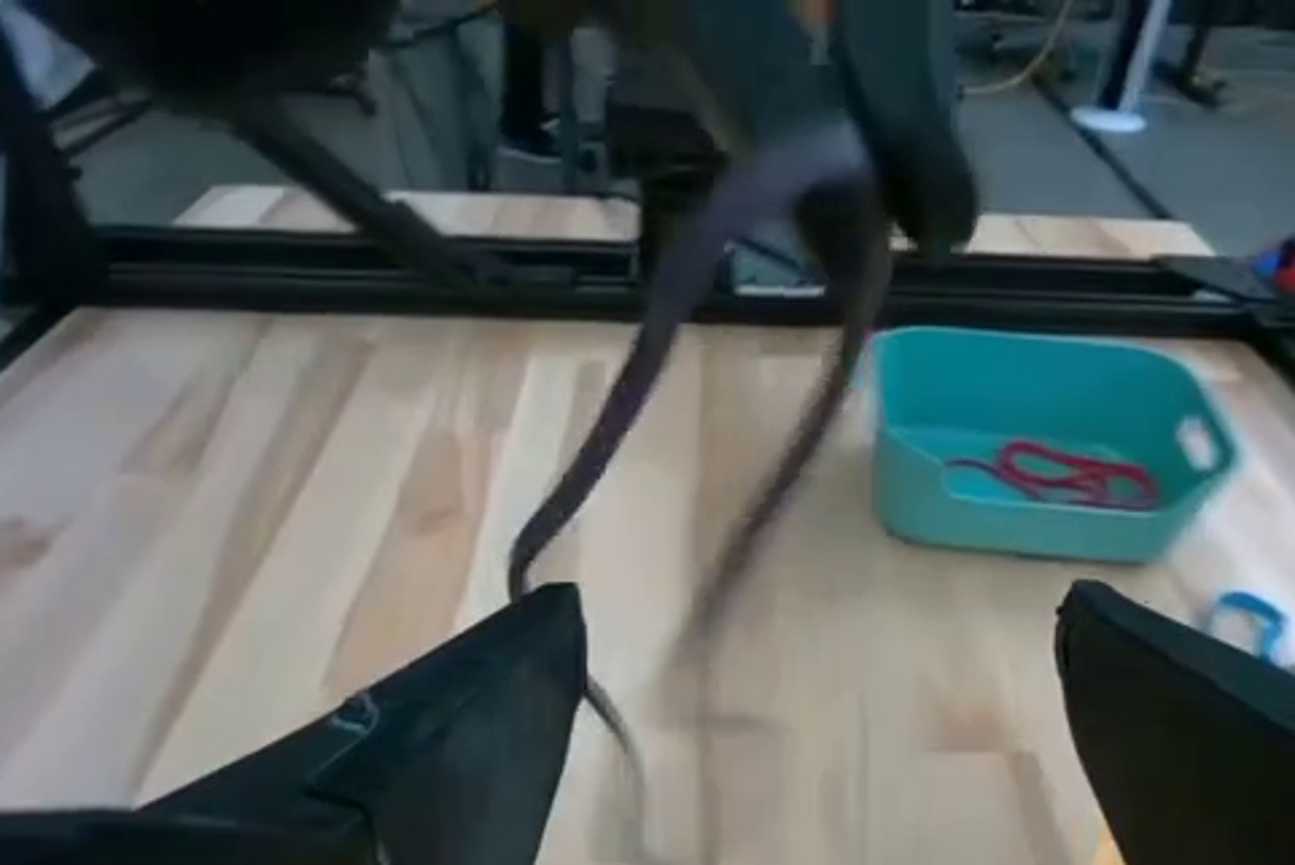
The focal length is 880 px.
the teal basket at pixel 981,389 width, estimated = 5.9 in
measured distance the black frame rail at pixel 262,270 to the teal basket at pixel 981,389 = 16.8 in
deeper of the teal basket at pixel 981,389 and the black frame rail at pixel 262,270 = The black frame rail
